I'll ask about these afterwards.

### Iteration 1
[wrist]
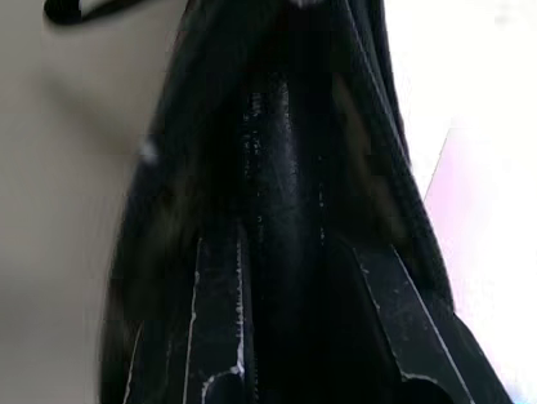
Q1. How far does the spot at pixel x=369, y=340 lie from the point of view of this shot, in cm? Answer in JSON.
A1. {"result_cm": 6.4}

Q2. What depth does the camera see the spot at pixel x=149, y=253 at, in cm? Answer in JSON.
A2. {"result_cm": 7.5}


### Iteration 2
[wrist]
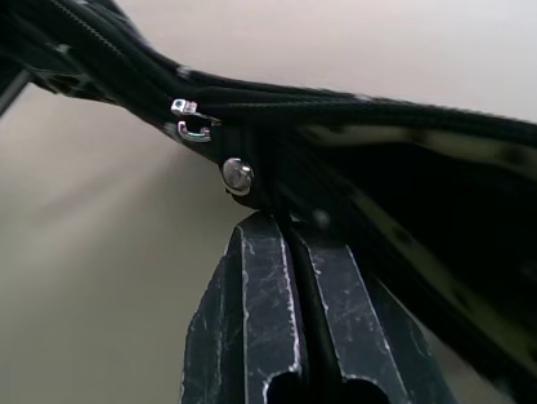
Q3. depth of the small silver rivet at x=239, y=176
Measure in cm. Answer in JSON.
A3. {"result_cm": 9.4}

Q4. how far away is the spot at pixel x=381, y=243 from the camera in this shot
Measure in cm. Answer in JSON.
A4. {"result_cm": 8.2}

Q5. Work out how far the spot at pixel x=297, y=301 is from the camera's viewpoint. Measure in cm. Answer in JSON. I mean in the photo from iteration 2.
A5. {"result_cm": 6.8}


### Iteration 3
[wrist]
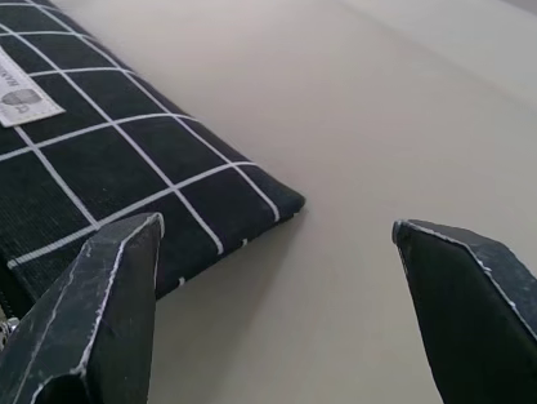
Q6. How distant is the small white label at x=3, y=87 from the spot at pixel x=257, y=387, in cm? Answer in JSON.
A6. {"result_cm": 14.9}

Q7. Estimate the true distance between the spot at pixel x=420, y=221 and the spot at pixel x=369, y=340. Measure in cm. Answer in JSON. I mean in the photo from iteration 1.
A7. {"result_cm": 2.3}

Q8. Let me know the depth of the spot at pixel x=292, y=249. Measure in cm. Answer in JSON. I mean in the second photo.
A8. {"result_cm": 8.2}

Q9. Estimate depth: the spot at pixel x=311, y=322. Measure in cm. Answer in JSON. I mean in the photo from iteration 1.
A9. {"result_cm": 8.0}

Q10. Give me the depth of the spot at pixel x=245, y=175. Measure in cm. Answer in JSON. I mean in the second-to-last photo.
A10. {"result_cm": 9.4}

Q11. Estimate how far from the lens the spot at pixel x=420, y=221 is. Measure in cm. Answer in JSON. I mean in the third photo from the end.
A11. {"result_cm": 7.9}

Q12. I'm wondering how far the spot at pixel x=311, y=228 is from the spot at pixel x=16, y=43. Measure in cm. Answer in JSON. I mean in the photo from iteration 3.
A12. {"result_cm": 15.8}

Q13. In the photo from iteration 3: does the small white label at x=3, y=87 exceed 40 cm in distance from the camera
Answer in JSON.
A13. {"result": false}

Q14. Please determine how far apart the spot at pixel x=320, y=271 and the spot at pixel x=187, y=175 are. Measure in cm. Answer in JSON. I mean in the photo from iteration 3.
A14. {"result_cm": 6.3}

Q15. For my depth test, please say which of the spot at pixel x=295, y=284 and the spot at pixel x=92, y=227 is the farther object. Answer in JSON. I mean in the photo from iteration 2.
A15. {"result": "spot at pixel x=92, y=227"}

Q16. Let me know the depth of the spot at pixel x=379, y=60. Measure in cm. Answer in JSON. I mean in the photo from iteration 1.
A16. {"result_cm": 8.5}

